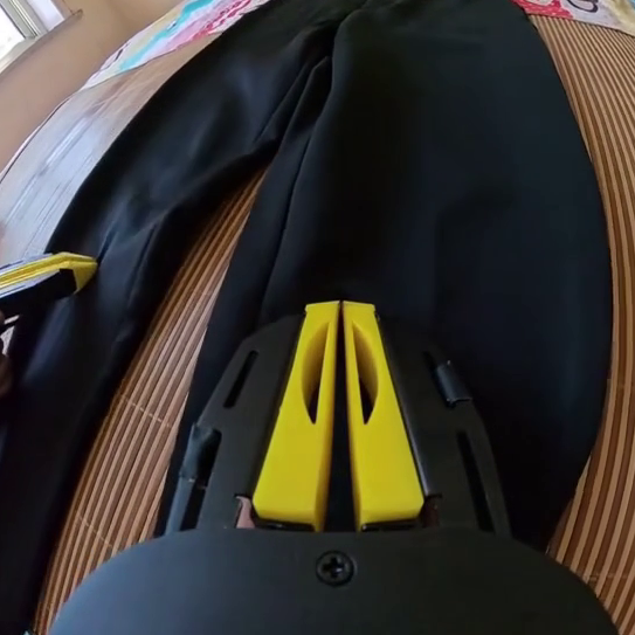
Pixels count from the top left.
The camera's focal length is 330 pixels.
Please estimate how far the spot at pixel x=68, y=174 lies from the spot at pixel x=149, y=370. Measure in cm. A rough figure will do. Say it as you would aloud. Forty-seven centimetres.
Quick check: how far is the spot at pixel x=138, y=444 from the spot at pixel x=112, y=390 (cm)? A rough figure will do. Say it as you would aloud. Five centimetres.
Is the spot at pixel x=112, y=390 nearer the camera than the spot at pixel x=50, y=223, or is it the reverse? The spot at pixel x=112, y=390.
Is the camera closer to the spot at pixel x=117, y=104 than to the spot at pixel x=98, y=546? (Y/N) N.
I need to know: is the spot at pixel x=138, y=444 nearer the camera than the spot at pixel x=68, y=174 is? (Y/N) Y.
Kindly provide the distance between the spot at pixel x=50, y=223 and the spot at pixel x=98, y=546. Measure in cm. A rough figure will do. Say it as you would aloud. Forty-three centimetres.
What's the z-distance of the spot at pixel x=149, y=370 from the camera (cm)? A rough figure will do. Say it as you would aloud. Twenty-two centimetres.
